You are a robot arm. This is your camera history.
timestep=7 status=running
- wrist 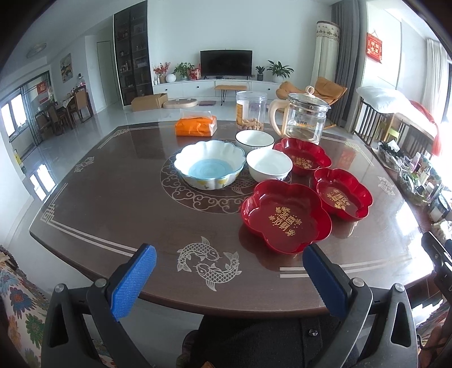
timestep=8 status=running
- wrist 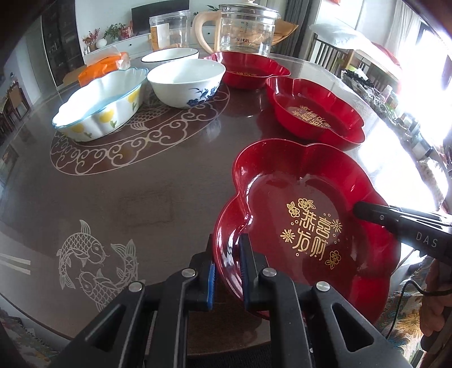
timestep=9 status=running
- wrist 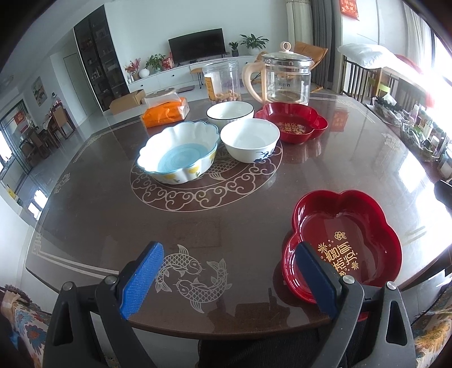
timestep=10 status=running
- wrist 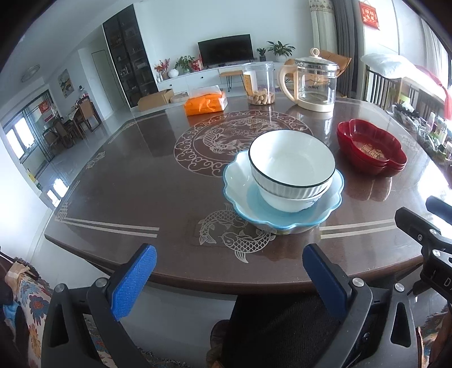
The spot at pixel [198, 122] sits 0.5 metres from the camera.
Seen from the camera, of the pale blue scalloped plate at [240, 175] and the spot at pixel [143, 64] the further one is the spot at pixel [143, 64].
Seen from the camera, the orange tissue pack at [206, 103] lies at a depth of 0.5 metres.
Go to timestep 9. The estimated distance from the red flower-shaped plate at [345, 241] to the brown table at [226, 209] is 0.2 metres.
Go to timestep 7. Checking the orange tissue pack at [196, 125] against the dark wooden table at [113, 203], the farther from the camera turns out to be the orange tissue pack.
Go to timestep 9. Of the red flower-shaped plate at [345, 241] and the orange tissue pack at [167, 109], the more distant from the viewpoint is the orange tissue pack.
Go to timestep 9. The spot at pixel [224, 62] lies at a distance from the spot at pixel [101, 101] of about 3.4 metres.
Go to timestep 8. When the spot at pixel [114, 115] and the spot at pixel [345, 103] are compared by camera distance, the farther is the spot at pixel [345, 103].
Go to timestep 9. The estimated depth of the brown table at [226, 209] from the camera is 0.3 metres.
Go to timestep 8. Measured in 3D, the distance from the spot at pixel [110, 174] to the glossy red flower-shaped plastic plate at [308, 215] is 0.2 metres.
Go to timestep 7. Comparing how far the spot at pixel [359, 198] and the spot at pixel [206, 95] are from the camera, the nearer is the spot at pixel [359, 198].
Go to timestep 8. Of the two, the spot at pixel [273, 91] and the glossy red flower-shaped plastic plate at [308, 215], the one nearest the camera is the glossy red flower-shaped plastic plate at [308, 215].
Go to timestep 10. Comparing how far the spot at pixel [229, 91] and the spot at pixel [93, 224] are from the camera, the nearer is the spot at pixel [93, 224].
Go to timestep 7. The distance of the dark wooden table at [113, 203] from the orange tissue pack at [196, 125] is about 0.4 metres.
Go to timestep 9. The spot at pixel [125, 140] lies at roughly 0.5 metres from the camera.
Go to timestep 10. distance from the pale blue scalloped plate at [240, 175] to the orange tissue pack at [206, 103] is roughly 0.4 metres
